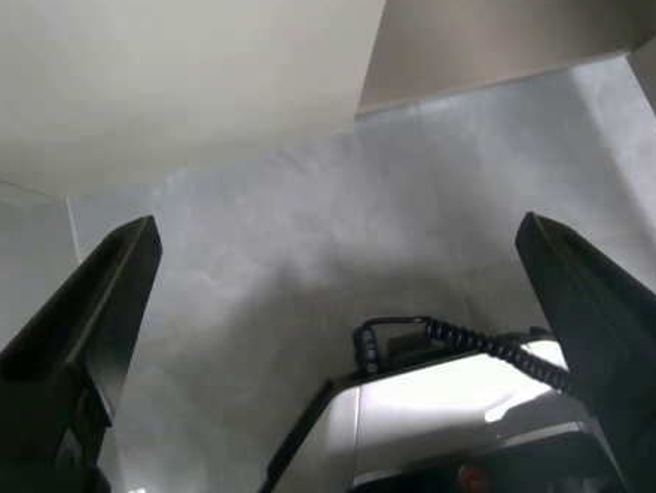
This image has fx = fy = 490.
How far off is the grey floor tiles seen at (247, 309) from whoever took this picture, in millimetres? Roughly 711 millimetres.
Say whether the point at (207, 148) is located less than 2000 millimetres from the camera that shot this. Yes.
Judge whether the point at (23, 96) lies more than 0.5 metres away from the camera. No.
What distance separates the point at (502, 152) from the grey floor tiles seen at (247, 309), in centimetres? Just about 44.7 centimetres.
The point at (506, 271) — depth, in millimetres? It's 726 millimetres away.
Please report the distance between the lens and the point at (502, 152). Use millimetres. I'd estimate 745 millimetres.
